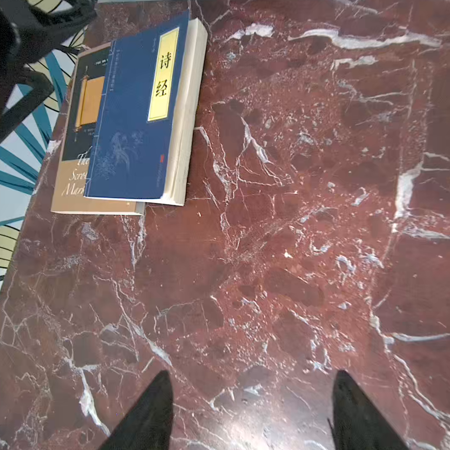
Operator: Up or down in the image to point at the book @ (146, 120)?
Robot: Up
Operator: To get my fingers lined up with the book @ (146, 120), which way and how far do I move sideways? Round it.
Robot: 11 centimetres left
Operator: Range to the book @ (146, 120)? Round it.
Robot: Approximately 30 centimetres
